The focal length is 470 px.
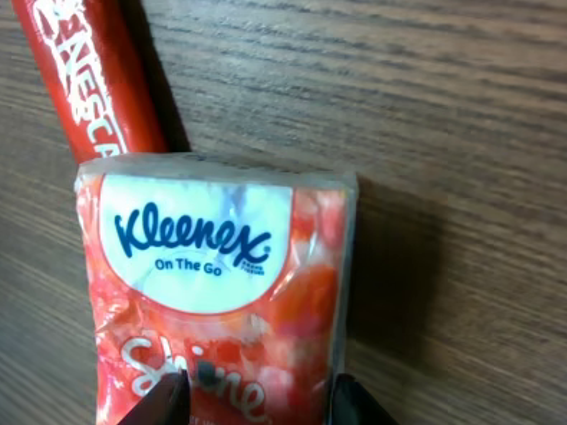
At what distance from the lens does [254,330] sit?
0.265 feet

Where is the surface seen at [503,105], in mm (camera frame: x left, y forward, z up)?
(-40, 88, 20)

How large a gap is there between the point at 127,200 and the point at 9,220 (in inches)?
4.36

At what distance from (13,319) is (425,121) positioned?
0.169 m

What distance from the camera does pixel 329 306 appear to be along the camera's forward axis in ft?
0.261

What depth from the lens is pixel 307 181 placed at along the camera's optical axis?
3.25 inches

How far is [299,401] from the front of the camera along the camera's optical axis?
0.270 feet

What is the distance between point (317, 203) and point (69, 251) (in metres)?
0.110

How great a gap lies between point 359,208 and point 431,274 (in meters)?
0.021

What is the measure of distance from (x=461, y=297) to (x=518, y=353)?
0.050ft

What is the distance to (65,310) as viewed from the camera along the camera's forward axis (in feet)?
0.524

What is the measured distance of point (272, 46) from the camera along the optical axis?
0.107 meters

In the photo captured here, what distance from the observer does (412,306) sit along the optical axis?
0.102 meters

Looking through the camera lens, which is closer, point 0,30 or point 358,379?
point 358,379

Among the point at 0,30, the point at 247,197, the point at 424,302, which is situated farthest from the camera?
the point at 0,30

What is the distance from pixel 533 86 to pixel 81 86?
100 mm

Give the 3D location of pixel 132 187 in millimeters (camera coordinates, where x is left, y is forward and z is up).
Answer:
(27, 82, 4)

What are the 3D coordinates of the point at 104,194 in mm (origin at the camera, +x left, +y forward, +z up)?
(33, 84, 3)

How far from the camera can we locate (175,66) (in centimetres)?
12.0

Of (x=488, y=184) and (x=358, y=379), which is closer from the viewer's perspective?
(x=488, y=184)

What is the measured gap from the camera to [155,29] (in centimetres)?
12.0

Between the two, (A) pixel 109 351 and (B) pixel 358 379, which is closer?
(A) pixel 109 351

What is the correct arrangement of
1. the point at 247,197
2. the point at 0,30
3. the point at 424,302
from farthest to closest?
1. the point at 0,30
2. the point at 424,302
3. the point at 247,197
